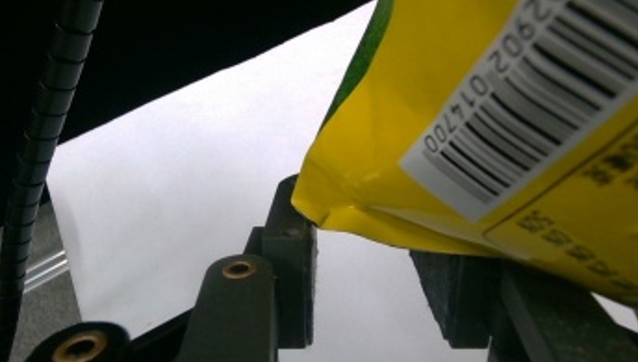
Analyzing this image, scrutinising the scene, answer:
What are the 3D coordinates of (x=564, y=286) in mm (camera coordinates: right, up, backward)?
(41, -18, -66)

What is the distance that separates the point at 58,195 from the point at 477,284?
0.342 meters

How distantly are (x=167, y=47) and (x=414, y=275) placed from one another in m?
0.829

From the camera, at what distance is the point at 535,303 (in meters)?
0.062

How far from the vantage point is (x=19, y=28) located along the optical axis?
845 mm

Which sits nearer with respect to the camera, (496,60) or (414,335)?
(496,60)

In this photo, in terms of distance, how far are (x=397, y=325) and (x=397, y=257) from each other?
0.041 metres

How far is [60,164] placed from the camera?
1.148 feet

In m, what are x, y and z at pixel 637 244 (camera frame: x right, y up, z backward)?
(0.050, -0.010, -0.061)

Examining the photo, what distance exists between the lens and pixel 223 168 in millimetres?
312

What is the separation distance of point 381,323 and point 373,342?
0.010 m

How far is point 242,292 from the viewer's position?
6.6cm

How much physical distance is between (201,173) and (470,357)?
0.223m

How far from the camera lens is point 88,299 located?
252mm

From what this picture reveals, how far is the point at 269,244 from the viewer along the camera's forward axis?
0.256ft

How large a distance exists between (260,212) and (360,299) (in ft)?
0.309

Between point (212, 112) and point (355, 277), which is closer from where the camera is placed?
point (355, 277)

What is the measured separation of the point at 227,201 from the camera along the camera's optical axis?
0.287 m

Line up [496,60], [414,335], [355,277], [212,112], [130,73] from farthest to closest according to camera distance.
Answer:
[130,73] → [212,112] → [355,277] → [414,335] → [496,60]

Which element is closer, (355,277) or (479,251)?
(479,251)

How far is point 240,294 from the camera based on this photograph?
66mm

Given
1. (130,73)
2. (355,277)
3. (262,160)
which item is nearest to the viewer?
(355,277)

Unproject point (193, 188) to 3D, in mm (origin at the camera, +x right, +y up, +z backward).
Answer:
(-92, -6, -302)
